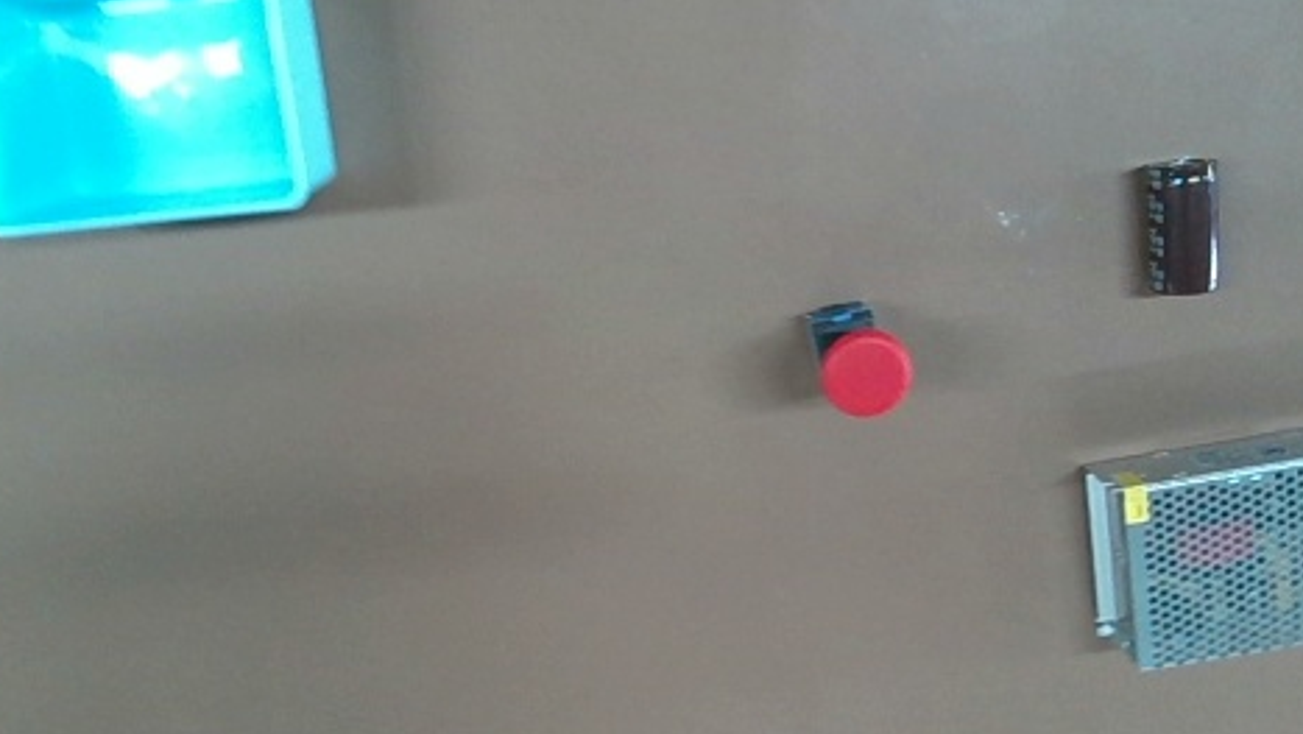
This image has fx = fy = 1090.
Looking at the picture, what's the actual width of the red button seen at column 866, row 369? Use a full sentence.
The red button seen at column 866, row 369 is roughly 3.8 cm across.
